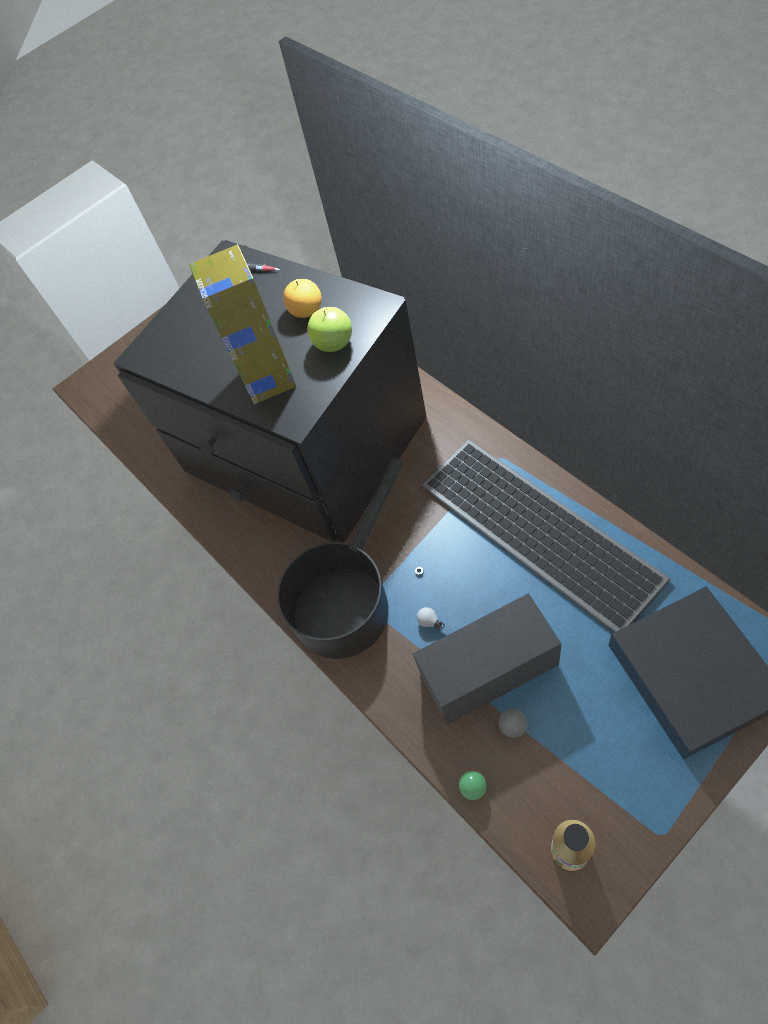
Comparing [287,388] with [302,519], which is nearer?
[287,388]

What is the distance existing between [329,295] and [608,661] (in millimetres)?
731

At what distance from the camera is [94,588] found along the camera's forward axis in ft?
8.19

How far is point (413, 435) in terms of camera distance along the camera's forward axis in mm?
1463

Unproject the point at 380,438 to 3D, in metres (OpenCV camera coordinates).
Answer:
(-0.006, -0.128, 1.339)

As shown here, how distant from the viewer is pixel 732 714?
42.61 inches

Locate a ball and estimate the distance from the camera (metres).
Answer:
[472,785], 1.101 metres

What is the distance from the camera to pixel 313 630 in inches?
51.06

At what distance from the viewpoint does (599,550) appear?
127.4 centimetres

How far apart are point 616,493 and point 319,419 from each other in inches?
36.88

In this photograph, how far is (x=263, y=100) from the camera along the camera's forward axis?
371.0cm

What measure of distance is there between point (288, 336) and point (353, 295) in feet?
0.41

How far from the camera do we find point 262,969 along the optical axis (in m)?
1.88

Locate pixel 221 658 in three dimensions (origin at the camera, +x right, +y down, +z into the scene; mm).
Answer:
(-486, 438, 2304)

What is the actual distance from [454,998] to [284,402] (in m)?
1.48

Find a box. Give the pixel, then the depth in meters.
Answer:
[694,671], 1.119 meters

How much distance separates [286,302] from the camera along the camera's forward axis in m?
1.20

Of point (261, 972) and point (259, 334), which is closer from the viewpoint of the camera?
point (259, 334)

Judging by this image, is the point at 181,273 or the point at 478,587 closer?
the point at 478,587
